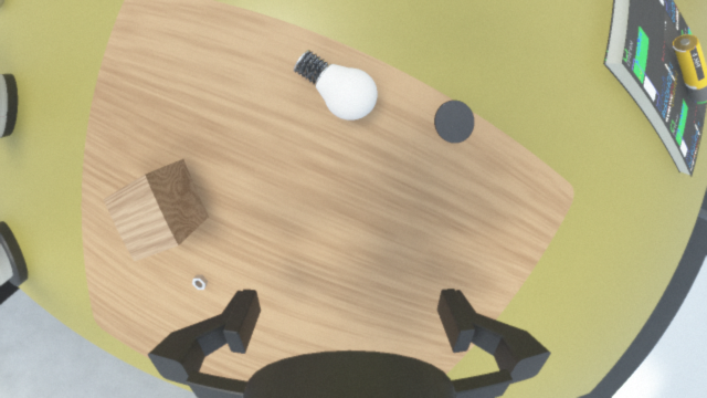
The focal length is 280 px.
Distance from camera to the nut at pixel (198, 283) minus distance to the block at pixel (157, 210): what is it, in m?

0.06

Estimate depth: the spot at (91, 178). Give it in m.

0.15

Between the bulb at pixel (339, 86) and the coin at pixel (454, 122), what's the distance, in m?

0.07

